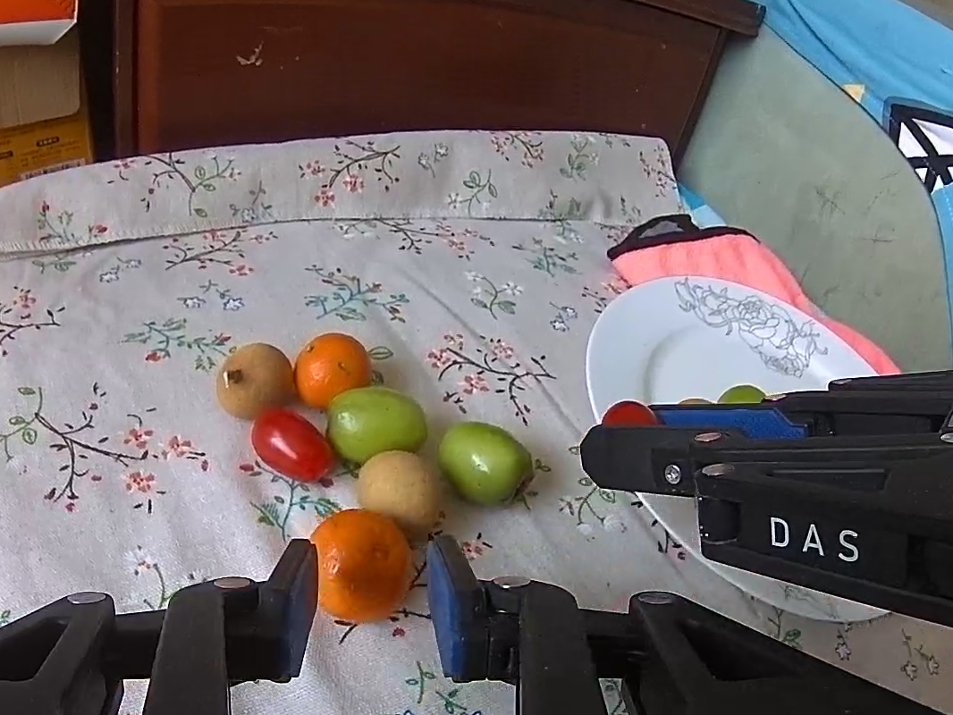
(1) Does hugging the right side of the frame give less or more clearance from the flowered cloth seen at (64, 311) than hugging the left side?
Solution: more
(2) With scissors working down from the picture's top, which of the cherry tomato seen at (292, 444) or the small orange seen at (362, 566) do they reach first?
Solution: the cherry tomato
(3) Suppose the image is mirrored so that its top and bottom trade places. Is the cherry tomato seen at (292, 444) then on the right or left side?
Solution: left
